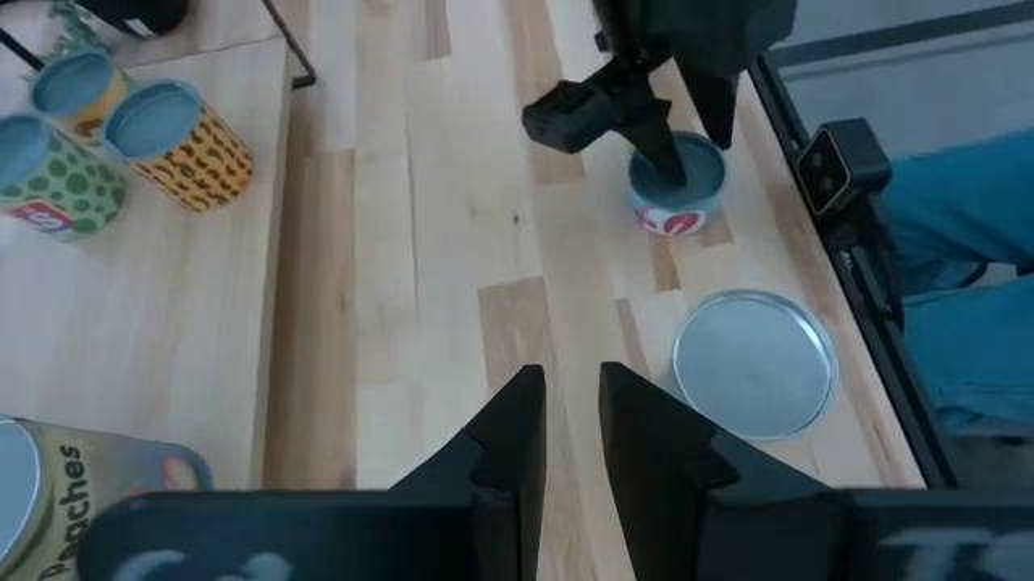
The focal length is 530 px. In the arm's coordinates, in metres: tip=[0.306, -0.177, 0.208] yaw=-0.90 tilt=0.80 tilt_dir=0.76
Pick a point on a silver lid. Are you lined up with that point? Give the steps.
Silver lid: pixel (755, 355)
Where the gripper would land, going straight down: (576, 490)
Gap right in the picture ≈ 0.080 m
Gap up in the picture ≈ 0.044 m
Picture right, in the arm's axes = (cos(yaw), sin(yaw)) = (cos(-0.90), sin(-0.90)) = (0.622, -0.783)
Picture up, in the arm's axes = (-sin(yaw), cos(yaw)) = (0.783, 0.622)
Move = gap right · picture right + gap up · picture up = 0.080 · (0.622, -0.783) + 0.044 · (0.783, 0.622) = (0.084, -0.035) m
Goal = tip + move = (0.306, -0.177) + (0.084, -0.035) = (0.390, -0.212) m
Distance to move = √(0.084² + (-0.035)²) = 0.091 m
Lined up (within 0.02 m)? 0.091 ≥ 0.02, so no
